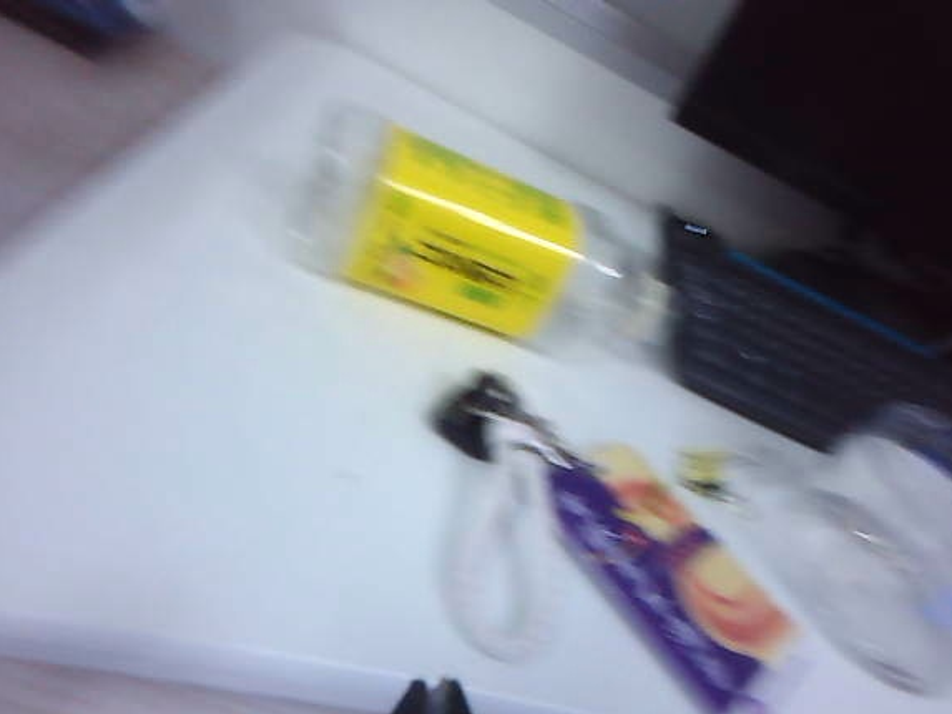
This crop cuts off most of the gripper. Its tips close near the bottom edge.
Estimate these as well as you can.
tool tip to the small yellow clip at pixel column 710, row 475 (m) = 0.258
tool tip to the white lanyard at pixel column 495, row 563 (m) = 0.139
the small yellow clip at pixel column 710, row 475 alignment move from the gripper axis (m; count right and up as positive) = [0.095, -0.112]
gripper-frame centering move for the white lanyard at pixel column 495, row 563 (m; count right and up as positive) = [0.003, -0.078]
